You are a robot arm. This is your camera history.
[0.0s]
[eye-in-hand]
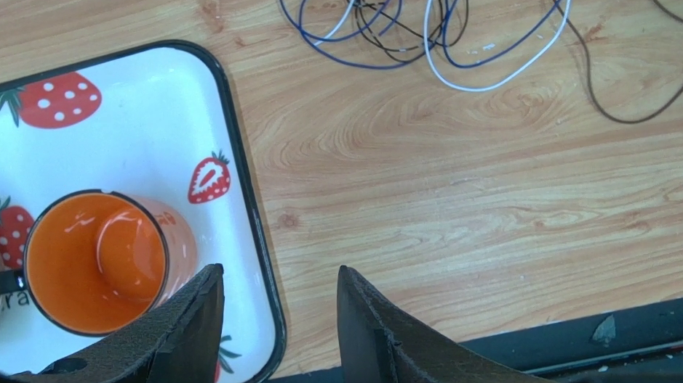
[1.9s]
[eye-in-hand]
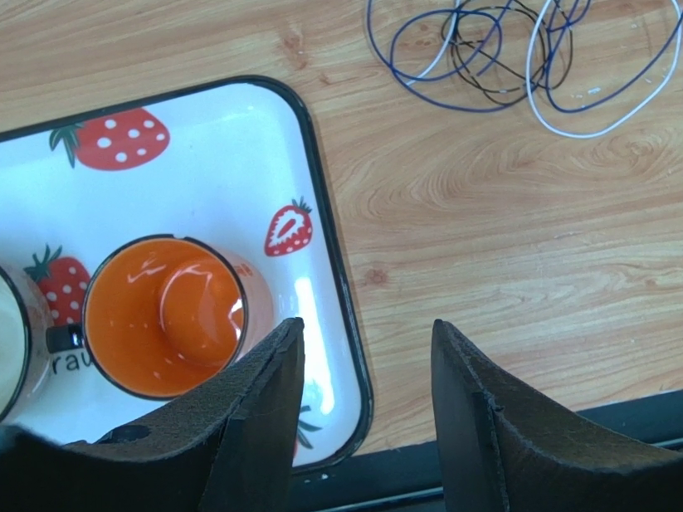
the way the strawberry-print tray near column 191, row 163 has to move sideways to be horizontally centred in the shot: right.
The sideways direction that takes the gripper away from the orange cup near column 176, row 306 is right.
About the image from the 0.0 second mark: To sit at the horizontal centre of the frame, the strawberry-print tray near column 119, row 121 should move right.
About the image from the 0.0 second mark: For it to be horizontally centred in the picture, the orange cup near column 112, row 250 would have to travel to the right.
